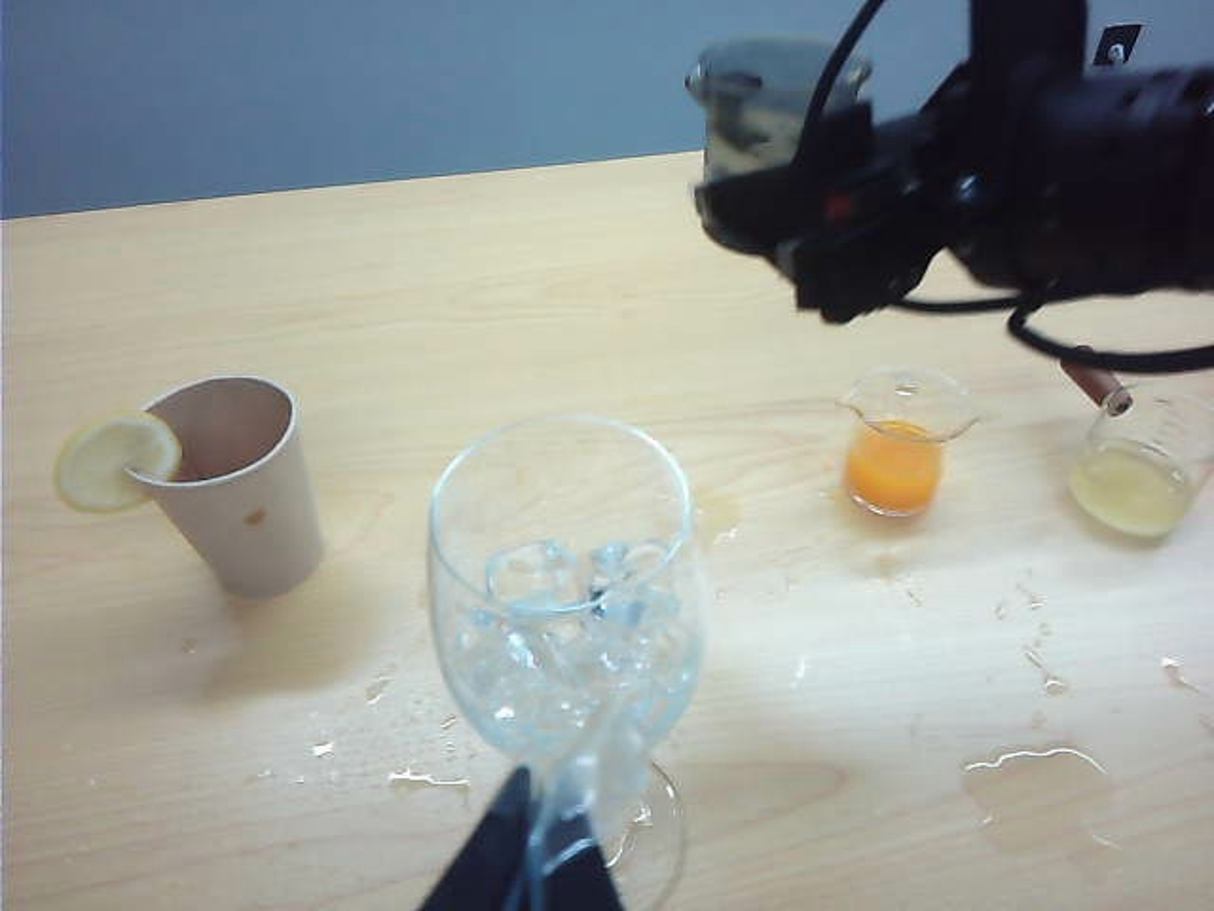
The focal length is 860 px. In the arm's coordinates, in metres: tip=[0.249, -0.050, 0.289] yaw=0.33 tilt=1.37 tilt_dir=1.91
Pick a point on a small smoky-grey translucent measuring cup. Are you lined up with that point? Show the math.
Small smoky-grey translucent measuring cup: pixel (769, 114)
Spot straight below the gripper: below the image
Gap right in the image ≈ 0.056 m
Gap up in the image ≈ 0.253 m
Image right, in the arm's axes = (cos(yaw), sin(yaw)) = (cos(0.33), sin(0.33)) = (0.946, 0.324)
Image up, in the arm's axes = (-sin(yaw), cos(yaw)) = (-0.324, 0.946)
Move = gap right × image right + gap up × image up = 0.056 × (0.946, 0.324) + 0.253 × (-0.324, 0.946) = (-0.029, 0.257) m
New position = tip + move = (0.249, -0.050) + (-0.029, 0.257) = (0.220, 0.207) m
Distance to move = √((-0.029)² + 0.257²) = 0.259 m
Lined up (within 0.02 m)? 0.259 ≥ 0.02, so no
